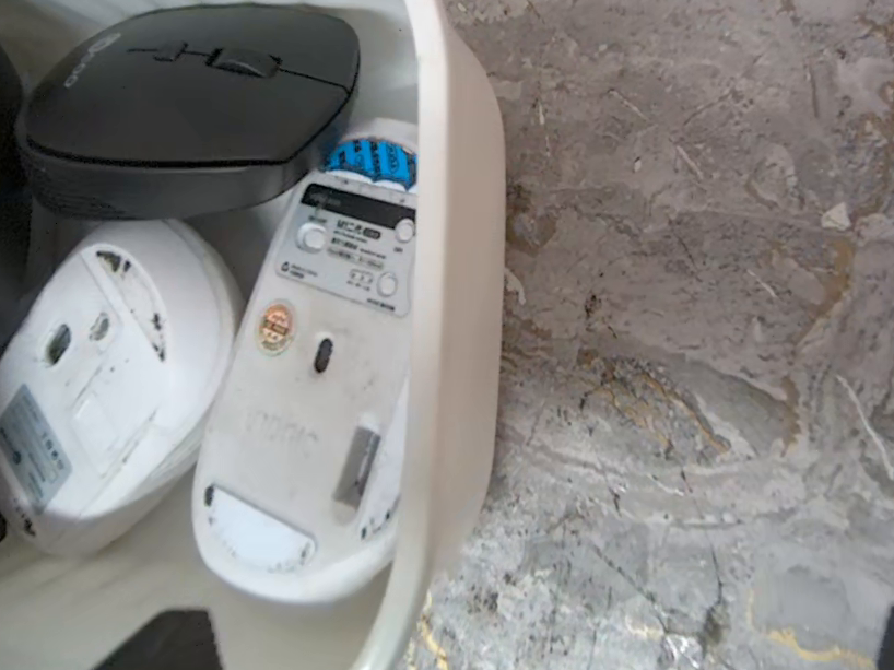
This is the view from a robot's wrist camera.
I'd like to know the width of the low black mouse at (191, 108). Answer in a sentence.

It measures about 5 cm.

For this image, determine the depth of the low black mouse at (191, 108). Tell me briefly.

17 cm.

